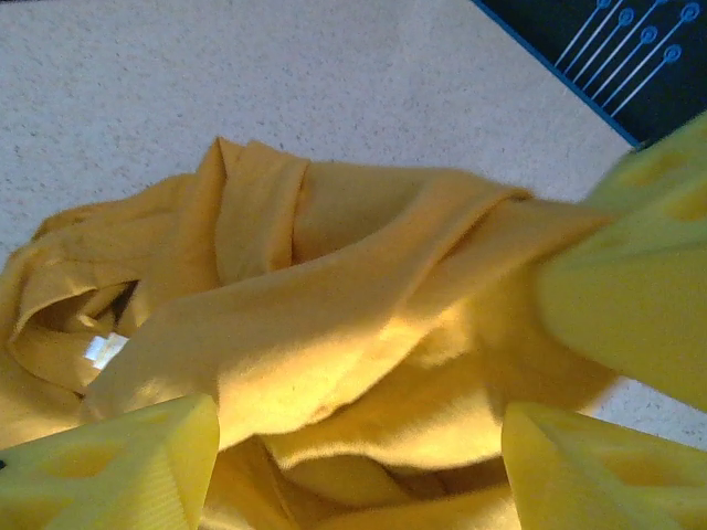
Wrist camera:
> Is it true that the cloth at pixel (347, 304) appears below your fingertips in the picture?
No.
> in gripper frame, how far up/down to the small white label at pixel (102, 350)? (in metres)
The gripper should go 0.056 metres down.
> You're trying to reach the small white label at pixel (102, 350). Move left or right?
Easy: left.
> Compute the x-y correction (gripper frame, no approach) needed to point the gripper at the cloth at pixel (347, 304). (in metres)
Shift 0.003 metres left and 0.021 metres up.
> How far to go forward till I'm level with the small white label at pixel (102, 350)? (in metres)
Around 0.093 metres to go.
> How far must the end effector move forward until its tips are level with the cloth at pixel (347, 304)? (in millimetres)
Estimated 14 millimetres.
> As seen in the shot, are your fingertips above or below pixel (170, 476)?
The fingertips appear above pixel (170, 476) in the shot.
